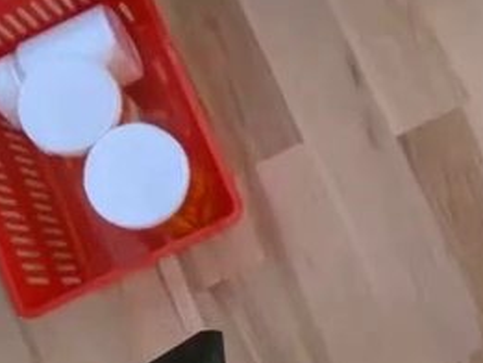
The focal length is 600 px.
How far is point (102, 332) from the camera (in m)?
0.320
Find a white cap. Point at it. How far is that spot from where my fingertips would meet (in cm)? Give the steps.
Where the fingertips would meet: at (385, 354), depth ~ 10.9 cm
White cap: at (136, 167), depth ~ 25.5 cm
Forward = object depth - fingertip depth = 25.5 - 10.9 = 14.6 cm
Right of the fingertips ~ -9.2 cm
Down from the fingertips ~ -5.4 cm
Straight-line distance = sqrt(forward**2 + right**2 + down**2) = sqrt(14.6**2 + (-9.2)**2 + (-5.4)**2) = 18.1 cm
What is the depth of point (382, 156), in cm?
31.7
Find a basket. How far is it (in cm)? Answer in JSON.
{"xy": [65, 252], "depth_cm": 31.5}
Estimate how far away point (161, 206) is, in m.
0.252
